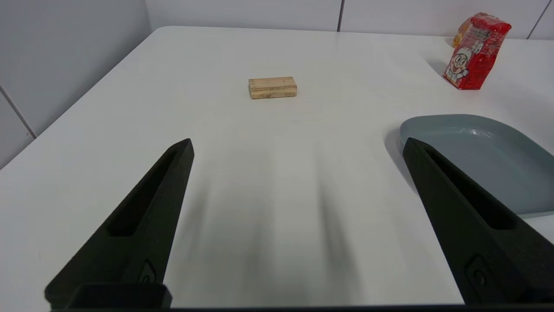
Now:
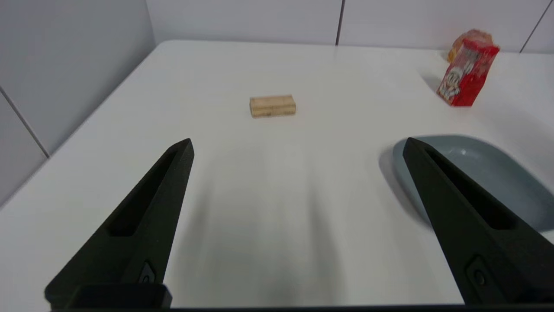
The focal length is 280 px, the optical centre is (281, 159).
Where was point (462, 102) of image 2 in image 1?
[470, 84]
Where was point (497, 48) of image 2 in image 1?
[508, 25]
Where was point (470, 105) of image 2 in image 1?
[478, 87]
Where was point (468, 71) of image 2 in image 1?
[477, 50]
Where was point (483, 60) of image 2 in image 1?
[493, 39]
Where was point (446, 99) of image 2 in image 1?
[454, 81]
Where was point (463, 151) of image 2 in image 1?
[474, 131]
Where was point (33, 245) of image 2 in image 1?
[13, 226]
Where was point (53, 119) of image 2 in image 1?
[40, 98]
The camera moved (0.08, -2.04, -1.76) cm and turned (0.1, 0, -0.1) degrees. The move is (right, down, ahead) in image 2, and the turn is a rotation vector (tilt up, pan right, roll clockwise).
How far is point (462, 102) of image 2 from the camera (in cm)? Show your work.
Same point in image 1: (470, 84)
Lens distortion: small
Corrected for the turn = (470, 84) rotated by (-0.1, 0, 0.1) degrees = (470, 85)
Disparity in y = 85 - 102 = -17 px
Pixels from centre = 85 - 159 = -74 px
Depth = (focal length * move down - pixels from centre * move ahead) / disparity = (280 * (-2.04) - (-74) * (-1.76)) / (-17) = (-571.2 - 130.24) / (-17) = -701.44 / (-17) = 41.3 cm
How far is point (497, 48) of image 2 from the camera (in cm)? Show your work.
Same point in image 1: (508, 25)
Lens distortion: small
Corrected for the turn = (508, 25) rotated by (-0.1, 0, 0.1) degrees = (508, 26)
Disparity in y = 26 - 48 = -22 px
Pixels from centre = 26 - 159 = -133 px
Depth = (focal length * move down - pixels from centre * move ahead) / disparity = (280 * (-2.04) - (-133) * (-1.76)) / (-22) = (-571.2 - 234.08) / (-22) = -805.28 / (-22) = 36.6 cm
